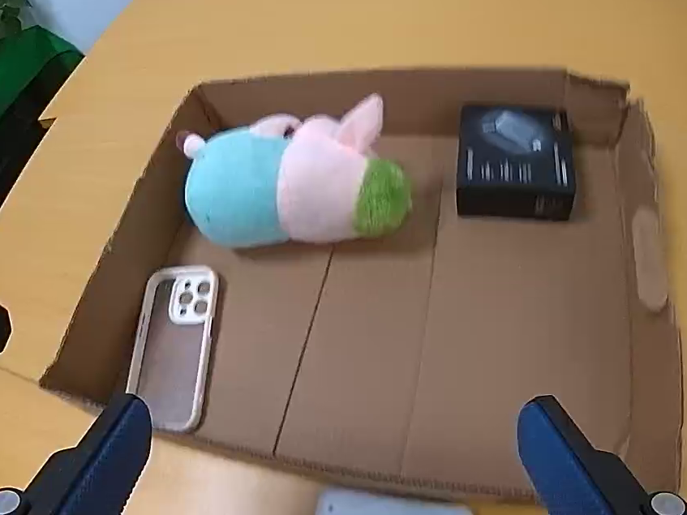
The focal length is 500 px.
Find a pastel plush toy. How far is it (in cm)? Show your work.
Location: (284, 178)
Opposite edges: (185, 203), (392, 162)
Span in pixels = √((392 − 185)² + (203 − 162)²) = 211 px
Actual span ≈ 17.1 cm
Depth = focal length × actual span / span in pixels = 500 × 17.1 / 211 = 40.5 cm
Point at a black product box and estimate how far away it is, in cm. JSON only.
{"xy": [513, 152], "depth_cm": 38.6}
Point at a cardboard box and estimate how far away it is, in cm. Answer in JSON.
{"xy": [388, 364], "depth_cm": 37.2}
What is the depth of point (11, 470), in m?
0.40
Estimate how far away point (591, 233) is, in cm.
37.7
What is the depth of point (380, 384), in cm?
36.6
